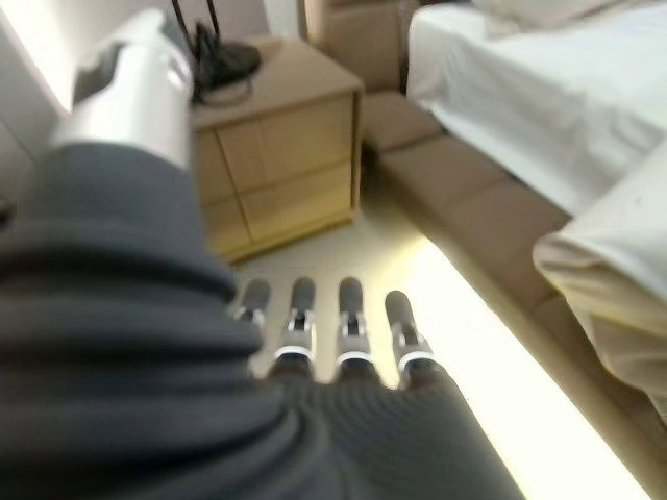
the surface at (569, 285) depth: 11.1 inches.
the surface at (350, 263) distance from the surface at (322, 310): 5.0 inches.
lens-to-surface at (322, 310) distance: 25.0 inches.
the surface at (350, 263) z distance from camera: 27.1 inches.
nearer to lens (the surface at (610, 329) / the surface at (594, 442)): The surface at (610, 329).
